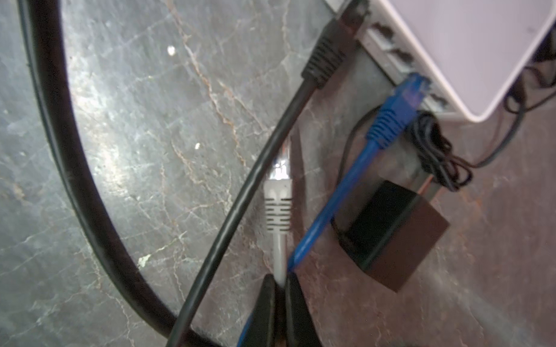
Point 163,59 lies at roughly 3.3in from the camera.
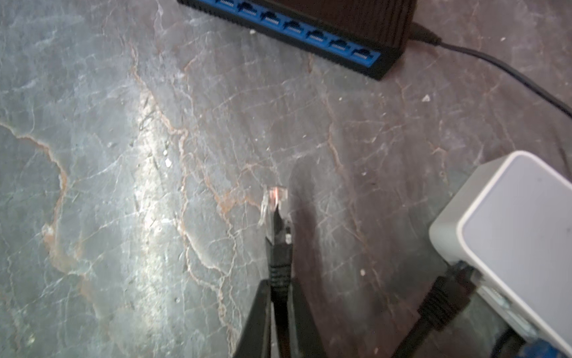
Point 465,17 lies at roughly 6.5in from the camera.
